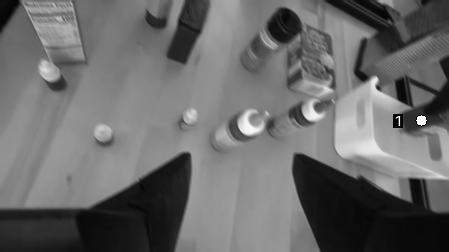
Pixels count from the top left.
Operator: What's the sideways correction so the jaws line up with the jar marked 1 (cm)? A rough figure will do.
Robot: 34 to the right
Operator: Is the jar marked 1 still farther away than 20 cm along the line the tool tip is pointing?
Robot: yes
